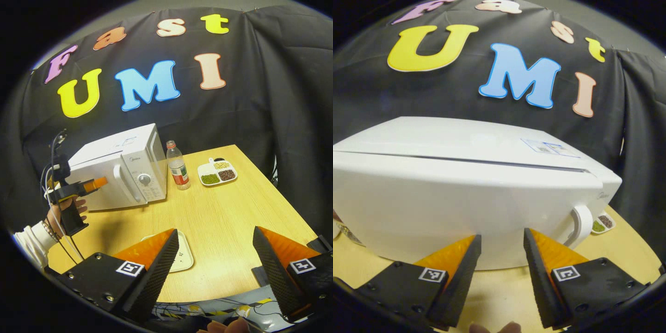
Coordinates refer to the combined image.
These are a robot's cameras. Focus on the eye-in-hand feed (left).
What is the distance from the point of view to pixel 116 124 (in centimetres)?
81.4

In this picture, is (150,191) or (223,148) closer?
(150,191)

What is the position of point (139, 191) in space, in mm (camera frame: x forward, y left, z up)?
(534, 104, -99)

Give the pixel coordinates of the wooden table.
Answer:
[222, 217]

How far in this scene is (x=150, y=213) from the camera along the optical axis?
0.528 m

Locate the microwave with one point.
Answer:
[121,169]

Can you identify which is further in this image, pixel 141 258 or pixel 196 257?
pixel 196 257

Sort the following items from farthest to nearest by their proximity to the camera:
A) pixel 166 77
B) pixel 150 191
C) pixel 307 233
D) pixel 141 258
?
pixel 166 77 > pixel 150 191 > pixel 307 233 > pixel 141 258

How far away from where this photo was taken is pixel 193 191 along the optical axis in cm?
56.7

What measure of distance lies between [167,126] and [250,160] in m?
0.602

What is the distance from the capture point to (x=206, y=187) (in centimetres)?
56.5

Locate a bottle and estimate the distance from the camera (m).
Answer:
(178, 166), 0.535 m

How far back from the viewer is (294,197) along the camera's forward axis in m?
0.582

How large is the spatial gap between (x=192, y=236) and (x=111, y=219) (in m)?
0.340

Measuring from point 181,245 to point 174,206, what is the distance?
0.178m

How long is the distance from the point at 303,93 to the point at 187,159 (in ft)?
2.411

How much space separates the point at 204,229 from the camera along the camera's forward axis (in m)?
0.400

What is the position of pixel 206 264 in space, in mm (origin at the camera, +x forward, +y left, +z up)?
(297, -78, -290)

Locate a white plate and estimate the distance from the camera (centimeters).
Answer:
(184, 253), 34.6 centimeters

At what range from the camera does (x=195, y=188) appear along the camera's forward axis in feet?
1.892

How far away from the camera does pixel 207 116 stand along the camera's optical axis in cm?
79.7
